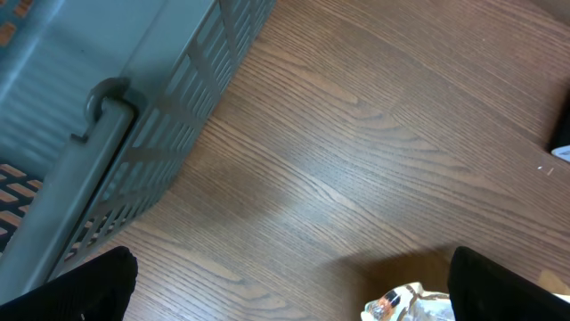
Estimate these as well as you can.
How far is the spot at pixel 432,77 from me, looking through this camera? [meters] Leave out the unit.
0.401

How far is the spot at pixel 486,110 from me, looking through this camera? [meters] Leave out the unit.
0.406

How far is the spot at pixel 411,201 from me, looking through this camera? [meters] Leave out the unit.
0.396

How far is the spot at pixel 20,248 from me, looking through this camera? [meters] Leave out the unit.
0.100

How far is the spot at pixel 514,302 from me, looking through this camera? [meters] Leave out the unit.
0.069

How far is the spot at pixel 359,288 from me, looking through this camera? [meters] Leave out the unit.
0.389

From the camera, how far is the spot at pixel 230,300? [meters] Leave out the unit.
0.378

